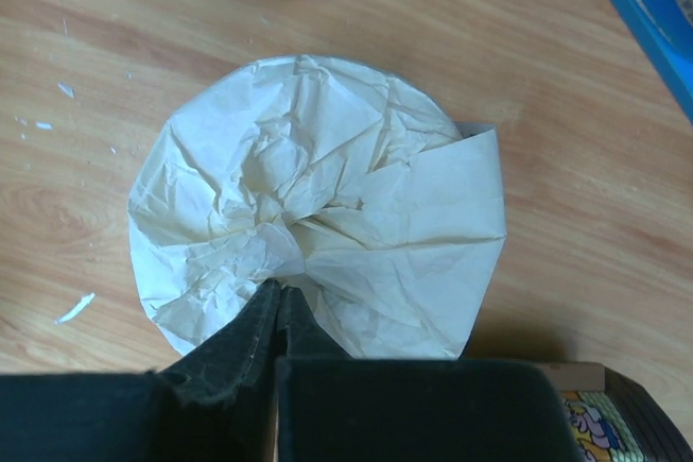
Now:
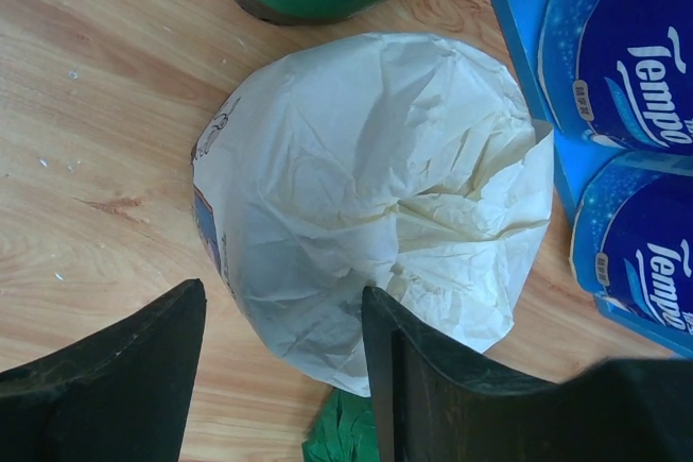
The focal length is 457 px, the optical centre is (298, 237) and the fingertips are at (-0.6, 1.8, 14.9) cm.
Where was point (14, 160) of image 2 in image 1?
[92, 150]
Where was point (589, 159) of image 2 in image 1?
out of view
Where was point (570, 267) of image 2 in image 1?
out of view
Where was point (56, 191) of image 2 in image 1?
[124, 173]
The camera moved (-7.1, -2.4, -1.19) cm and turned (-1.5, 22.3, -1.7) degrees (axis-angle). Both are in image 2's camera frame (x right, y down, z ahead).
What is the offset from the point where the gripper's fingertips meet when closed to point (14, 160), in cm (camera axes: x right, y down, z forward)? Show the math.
In image 1: (92, 150)
Lens distortion: small
Without the rotation = (92, 150) rotated by (1.5, -22.3, 1.7) degrees = (-183, 95)
Shift in x = -183 - 14 = -197 px
Pixels from centre = -183 - 298 = -481 px
Depth = (focal length × move right - pixels from centre × move ahead) / shift = (457 × (-7.1) - (-481) × (-1.19)) / (-197) = (-3244.7 - 572.39) / (-197) = -3817.09 / (-197) = 19.4 cm
Right of the camera ≈ -12.3 cm
Down from the camera ≈ -3.3 cm
Offset = (right, down, depth) - fingertips = (-12.3, -3.3, 19.4) - (-0.6, 1.8, 14.9) = (-11.7, -5.1, 4.5) cm
Would the fingertips close on that exact spot? no
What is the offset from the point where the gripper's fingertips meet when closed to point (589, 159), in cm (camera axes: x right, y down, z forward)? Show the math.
In image 1: out of view, so can't triangulate
Depth ≈ 29.5 cm
Right of the camera ≈ 19.0 cm
Down from the camera ≈ -5.1 cm
Offset = (right, down, depth) - fingertips = (19.0, -5.1, 29.5) - (-0.6, 1.8, 14.9) = (19.6, -6.9, 14.6) cm
Would the fingertips close on that exact spot? no
